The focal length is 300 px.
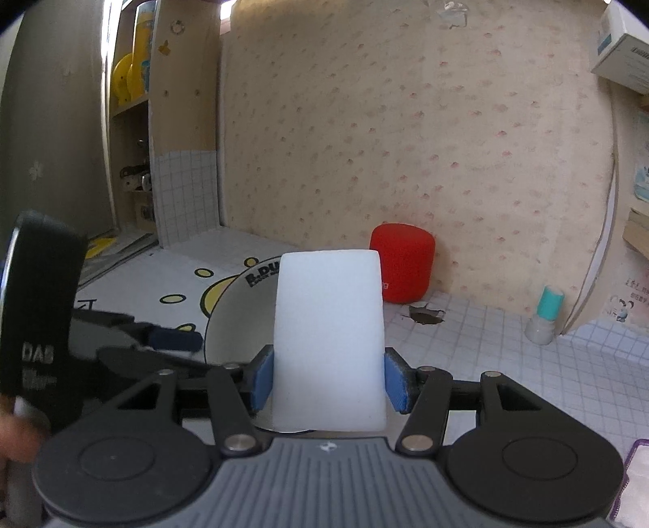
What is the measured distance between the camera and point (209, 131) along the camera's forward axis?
0.459 metres

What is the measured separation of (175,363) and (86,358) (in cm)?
4.7

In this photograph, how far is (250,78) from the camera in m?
0.391

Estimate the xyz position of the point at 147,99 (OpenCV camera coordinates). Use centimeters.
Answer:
(-28.3, -29.0, 34.9)

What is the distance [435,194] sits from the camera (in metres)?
0.338

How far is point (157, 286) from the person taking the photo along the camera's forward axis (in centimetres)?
35.1

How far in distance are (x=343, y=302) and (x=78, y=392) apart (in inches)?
5.29

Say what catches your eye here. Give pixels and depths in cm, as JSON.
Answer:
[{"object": "red cylinder", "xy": [402, 268], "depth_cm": 32.6}, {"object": "bowl", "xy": [239, 325], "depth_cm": 19.3}, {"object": "teal cap", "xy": [546, 315], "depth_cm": 27.0}, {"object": "white sponge block", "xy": [329, 345], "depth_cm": 13.4}]

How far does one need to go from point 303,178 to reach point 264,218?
111mm

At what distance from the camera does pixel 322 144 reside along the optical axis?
38.5 centimetres

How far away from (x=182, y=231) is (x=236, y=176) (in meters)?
0.136

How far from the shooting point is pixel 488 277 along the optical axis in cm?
34.0

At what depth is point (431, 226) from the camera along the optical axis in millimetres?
358

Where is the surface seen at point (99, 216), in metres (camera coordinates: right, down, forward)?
(-0.495, -0.145, 0.510)

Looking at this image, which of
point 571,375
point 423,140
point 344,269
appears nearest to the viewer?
point 344,269

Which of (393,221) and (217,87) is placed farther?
(217,87)

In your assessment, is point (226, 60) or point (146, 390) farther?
point (226, 60)

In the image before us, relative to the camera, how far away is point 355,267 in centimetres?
14.7
